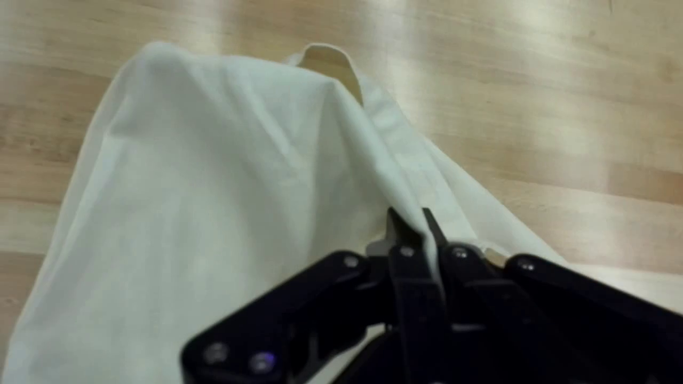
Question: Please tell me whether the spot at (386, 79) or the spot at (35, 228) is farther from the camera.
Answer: spot at (386, 79)

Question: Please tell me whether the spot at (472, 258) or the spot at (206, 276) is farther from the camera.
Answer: spot at (206, 276)

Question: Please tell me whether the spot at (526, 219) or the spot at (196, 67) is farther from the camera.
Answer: spot at (526, 219)

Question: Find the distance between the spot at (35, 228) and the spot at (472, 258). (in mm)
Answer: 223

